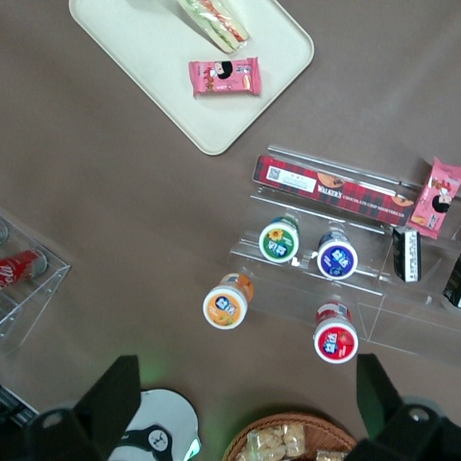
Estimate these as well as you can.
1. Relative to the TCP, is the cup lids at (337, 257) off to the right? Write 1 for yes and 0 for no.
1
2. Where is the long red biscuit box at (333, 190) relative to my fingertips, in my own frame? In centimeters, please. A rough figure will do.
right 9 / up 6 / forward 40
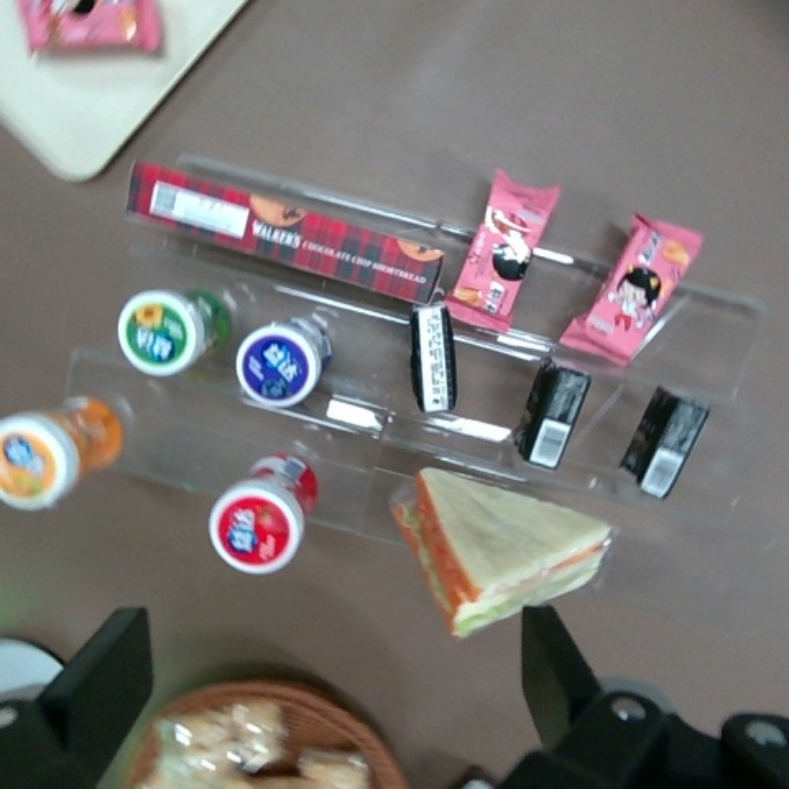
3. Relative to the TCP, is the sandwich at (510, 549) off to the right? Write 1 for yes and 0 for no.
1
